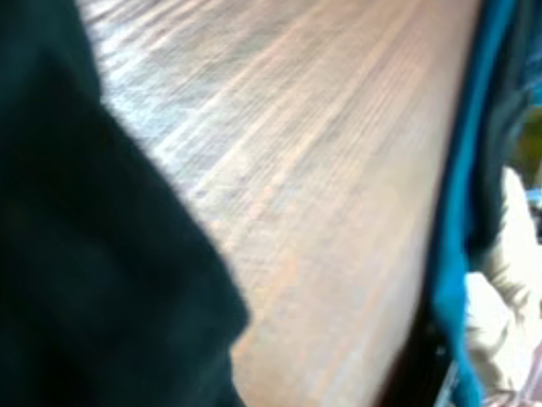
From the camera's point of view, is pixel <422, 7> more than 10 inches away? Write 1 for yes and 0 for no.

0

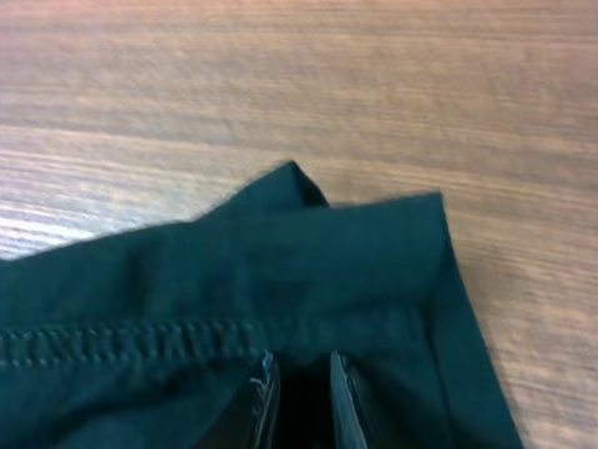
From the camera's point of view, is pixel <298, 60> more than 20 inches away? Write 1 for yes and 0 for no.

0

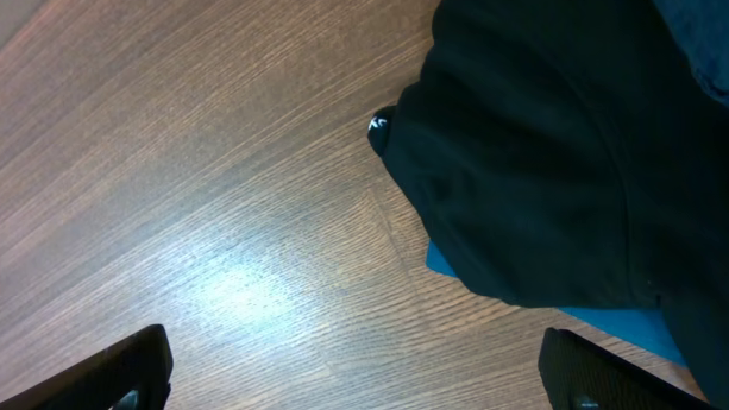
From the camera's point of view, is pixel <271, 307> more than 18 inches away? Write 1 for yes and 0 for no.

0

